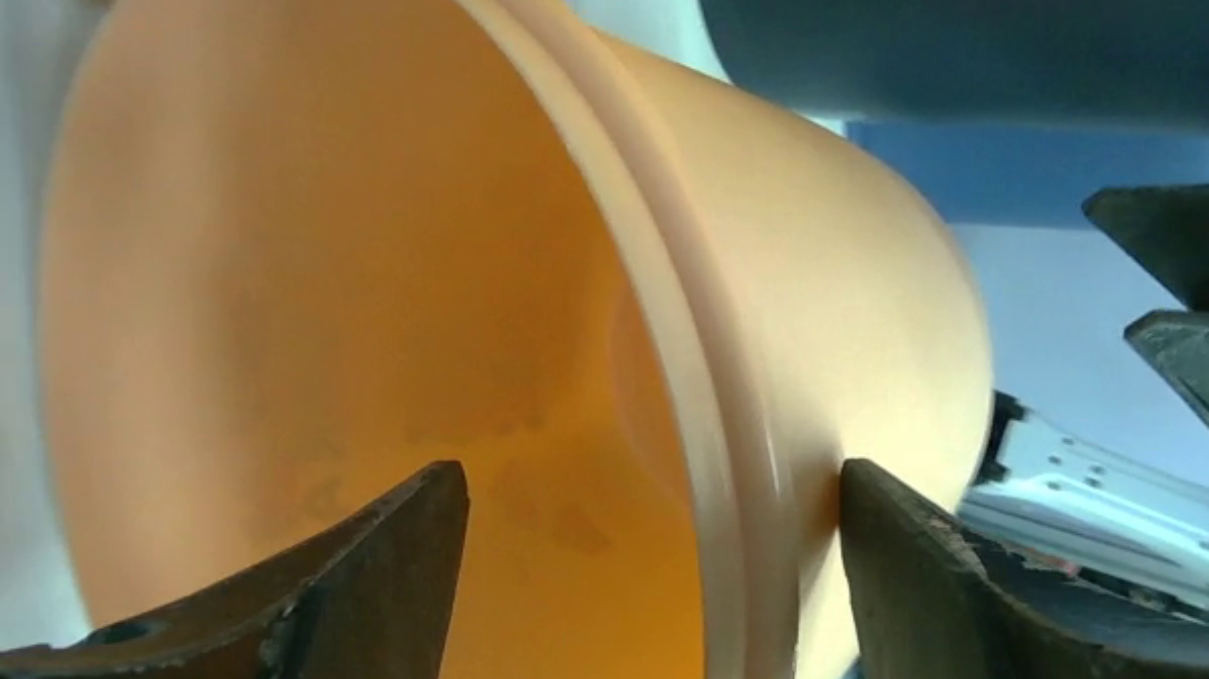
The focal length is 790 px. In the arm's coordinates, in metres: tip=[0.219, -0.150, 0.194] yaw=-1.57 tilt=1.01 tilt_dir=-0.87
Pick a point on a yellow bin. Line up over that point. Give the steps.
Yellow bin: at (385, 219)
Going straight down, the gripper lands at: (289, 346)
Gap right in the picture ≈ 0.023 m
Gap up in the picture ≈ 0.037 m
Picture right, in the arm's axes = (cos(yaw), sin(yaw)) = (cos(-1.57), sin(-1.57)) = (0.001, -1.000)
Picture up, in the arm's axes = (-sin(yaw), cos(yaw)) = (1.000, 0.001)
Move = gap right * picture right + gap up * picture up = 0.023 * (0.001, -1.000) + 0.037 * (1.000, 0.001) = (0.037, -0.023) m
Goal = tip + move = (0.219, -0.150) + (0.037, -0.023) = (0.256, -0.173) m
Distance to move = sqrt(0.037^2 + (-0.023)^2) = 0.044 m
Lined up before moving (within 0.02 m)? 0.044 >= 0.02, so no
